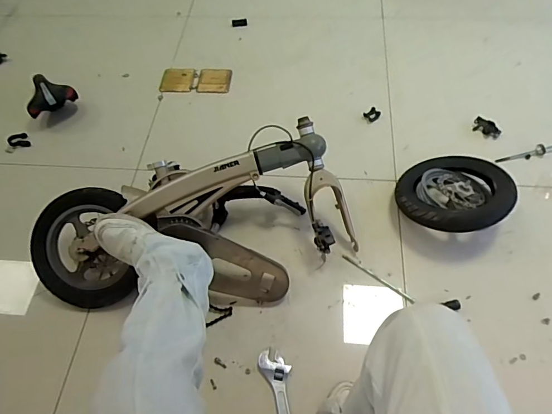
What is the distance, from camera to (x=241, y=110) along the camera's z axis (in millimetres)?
1332

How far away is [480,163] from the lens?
1.120 meters

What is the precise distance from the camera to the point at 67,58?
1.658 meters

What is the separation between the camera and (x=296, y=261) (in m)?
1.061

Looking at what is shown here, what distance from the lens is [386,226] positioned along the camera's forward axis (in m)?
1.099

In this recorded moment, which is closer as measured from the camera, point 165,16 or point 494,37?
point 494,37

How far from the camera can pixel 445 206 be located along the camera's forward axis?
105.9 centimetres

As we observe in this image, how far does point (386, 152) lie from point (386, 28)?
0.620 meters

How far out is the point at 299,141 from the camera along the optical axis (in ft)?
3.263

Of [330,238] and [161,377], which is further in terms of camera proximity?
[330,238]

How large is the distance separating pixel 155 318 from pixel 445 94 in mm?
1196

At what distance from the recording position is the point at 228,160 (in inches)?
39.77

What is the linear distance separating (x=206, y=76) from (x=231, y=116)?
0.261 meters

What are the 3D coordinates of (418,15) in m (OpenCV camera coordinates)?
(0.560, -0.753, 1.594)

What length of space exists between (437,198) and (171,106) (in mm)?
928

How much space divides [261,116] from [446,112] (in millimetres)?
602

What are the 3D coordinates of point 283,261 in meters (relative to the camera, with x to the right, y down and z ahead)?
(0.020, 0.142, 1.058)

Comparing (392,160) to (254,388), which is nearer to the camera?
(254,388)

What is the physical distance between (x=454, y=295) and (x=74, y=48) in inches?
67.48

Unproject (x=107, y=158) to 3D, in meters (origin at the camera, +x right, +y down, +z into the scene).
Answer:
(-0.558, -0.162, 1.345)

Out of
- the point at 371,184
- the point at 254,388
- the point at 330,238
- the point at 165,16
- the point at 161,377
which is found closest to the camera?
the point at 161,377

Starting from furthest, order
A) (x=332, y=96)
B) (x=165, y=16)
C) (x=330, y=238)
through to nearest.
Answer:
(x=165, y=16) > (x=332, y=96) > (x=330, y=238)

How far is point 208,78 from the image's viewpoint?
147.9cm
